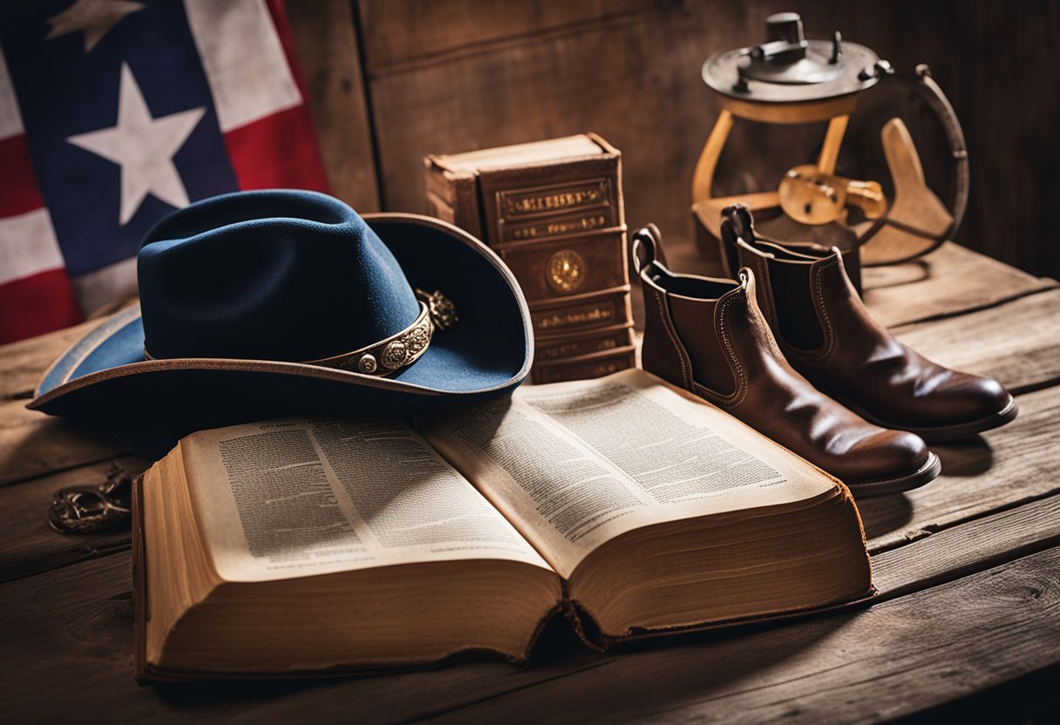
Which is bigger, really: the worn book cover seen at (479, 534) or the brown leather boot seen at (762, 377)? the worn book cover
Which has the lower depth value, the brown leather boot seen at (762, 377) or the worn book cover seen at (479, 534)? the worn book cover
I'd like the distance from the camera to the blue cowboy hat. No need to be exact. around 112 cm
